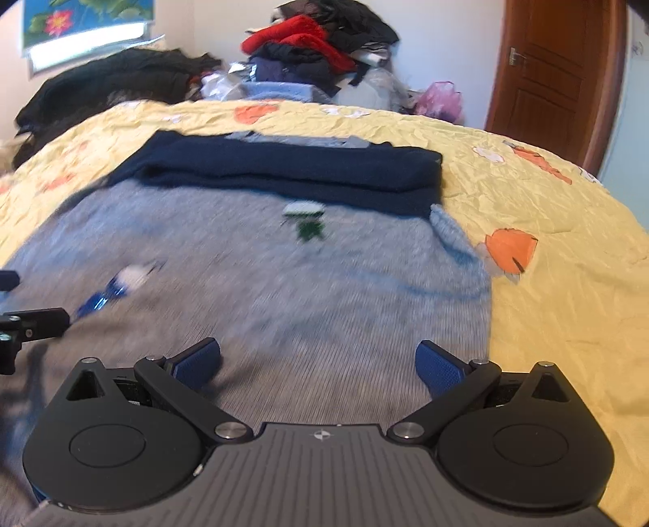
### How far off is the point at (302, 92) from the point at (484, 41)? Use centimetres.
178.0 cm

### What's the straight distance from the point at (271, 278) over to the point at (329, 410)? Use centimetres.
9.2 cm

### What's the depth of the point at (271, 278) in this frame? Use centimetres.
18.7 cm

